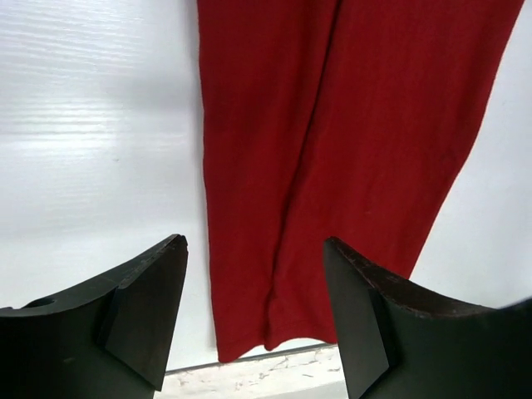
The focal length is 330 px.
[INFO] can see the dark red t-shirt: YES
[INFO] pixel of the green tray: No green tray in view
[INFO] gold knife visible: NO
